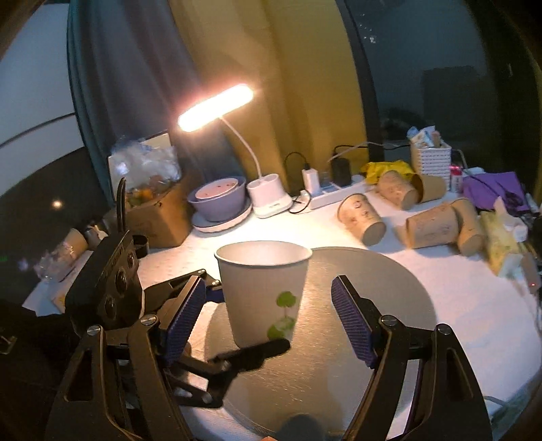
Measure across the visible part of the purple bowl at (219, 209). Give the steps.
Physical size ≈ 13.6 cm
Edges: (196, 209), (245, 193)
Apparent size = √((245 − 196)² + (209 − 193)²) = 52 px
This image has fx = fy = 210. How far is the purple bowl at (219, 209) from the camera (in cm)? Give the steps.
Distance from the camera = focal length × physical size / apparent size = 210 × 13.6 / 52 = 54.9 cm
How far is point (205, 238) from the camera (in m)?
0.516
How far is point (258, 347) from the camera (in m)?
0.130
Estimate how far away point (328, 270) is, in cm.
32.1
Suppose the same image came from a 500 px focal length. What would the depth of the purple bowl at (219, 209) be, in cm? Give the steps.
Distance from the camera = focal length × physical size / apparent size = 500 × 13.6 / 52 = 130.8 cm
